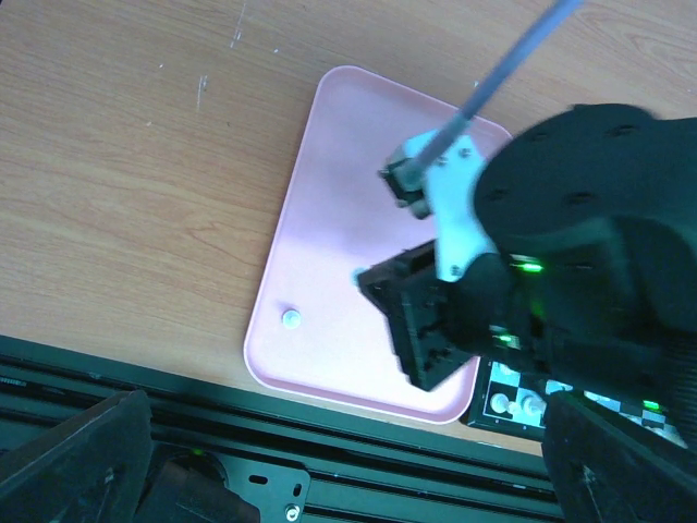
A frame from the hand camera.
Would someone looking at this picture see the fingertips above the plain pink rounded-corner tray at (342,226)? no
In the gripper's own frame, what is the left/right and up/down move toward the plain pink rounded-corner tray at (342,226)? left: 0.2 inches, down: 2.5 inches
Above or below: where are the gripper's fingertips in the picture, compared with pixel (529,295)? below
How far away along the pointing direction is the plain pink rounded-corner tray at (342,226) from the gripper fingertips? 11.9 inches
